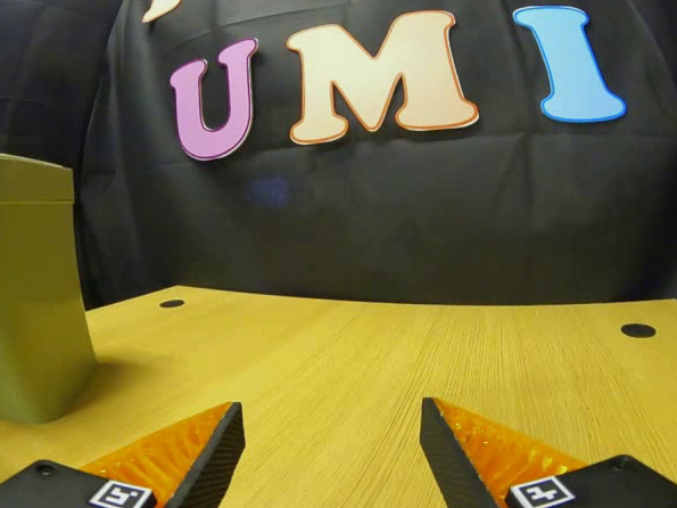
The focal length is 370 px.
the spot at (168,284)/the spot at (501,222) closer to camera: the spot at (501,222)
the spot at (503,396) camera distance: 29.9 cm
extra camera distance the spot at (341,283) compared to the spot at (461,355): 28.2 cm
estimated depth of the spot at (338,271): 68.4 cm
